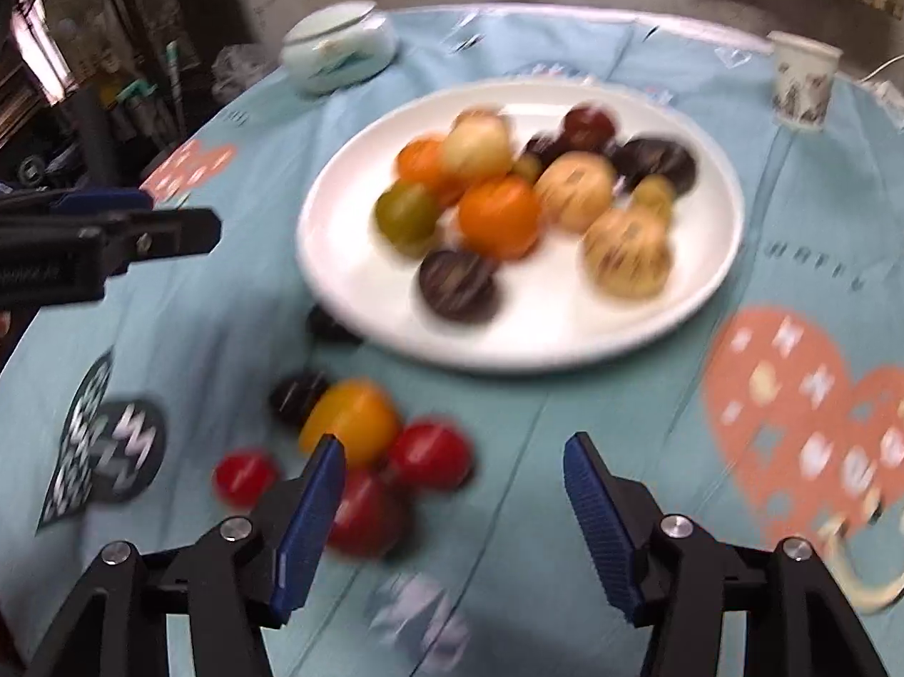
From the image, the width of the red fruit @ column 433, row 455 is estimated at 3.4 cm.
